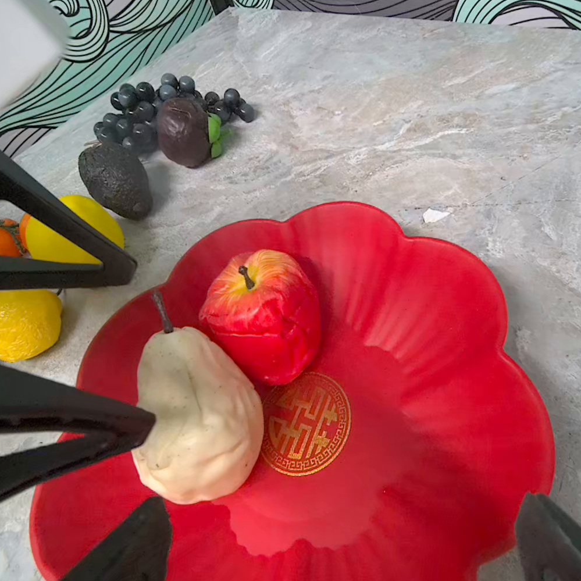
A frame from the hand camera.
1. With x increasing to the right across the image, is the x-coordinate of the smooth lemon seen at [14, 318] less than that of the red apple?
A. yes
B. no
A
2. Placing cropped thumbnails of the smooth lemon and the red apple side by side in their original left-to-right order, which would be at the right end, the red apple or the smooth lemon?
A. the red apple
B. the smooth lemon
A
